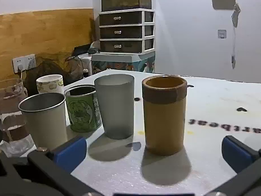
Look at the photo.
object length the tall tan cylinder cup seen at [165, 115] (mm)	136
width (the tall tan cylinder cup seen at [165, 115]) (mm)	65
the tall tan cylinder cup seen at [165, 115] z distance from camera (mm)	313
